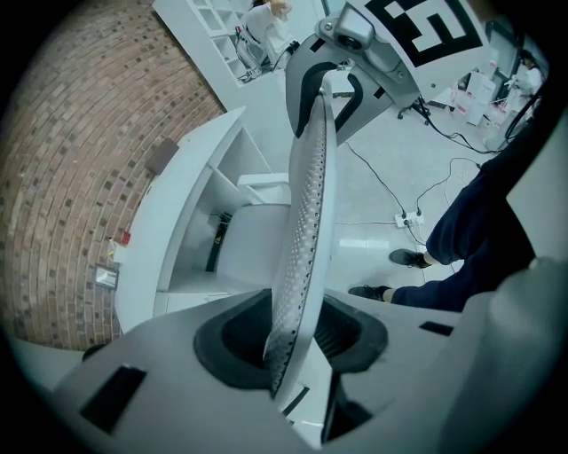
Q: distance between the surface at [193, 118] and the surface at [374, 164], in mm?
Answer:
~1524 mm.
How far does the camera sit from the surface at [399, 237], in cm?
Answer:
~71.4 cm.
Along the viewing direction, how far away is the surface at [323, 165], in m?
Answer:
~0.101 m.
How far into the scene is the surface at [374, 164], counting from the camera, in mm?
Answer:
~951 mm.
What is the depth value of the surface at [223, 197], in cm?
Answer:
~74.1 cm.
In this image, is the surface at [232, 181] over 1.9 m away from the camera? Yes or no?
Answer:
No.
